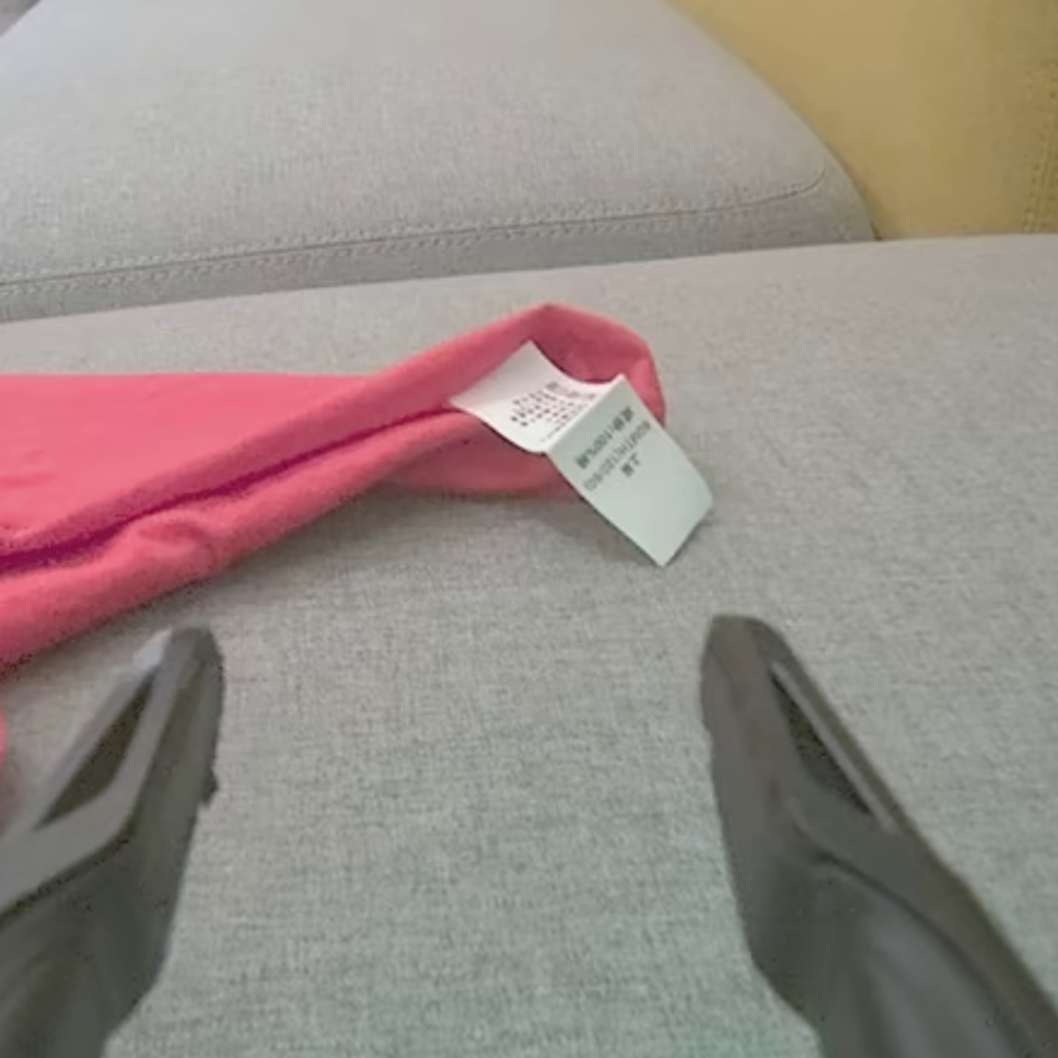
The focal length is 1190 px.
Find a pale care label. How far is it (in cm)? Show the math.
Pixel: (566, 416)
Edges: (503, 365), (701, 516)
Size in the image = √((701 − 503)² + (516 − 365)²) = 249 px
True size ≈ 5.5 cm
Depth = focal length × true size ÷ size in the image = 1190 × 5.5 ÷ 249 = 26.3 cm
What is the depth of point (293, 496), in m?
0.242
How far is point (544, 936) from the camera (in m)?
0.174
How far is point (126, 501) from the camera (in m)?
0.237
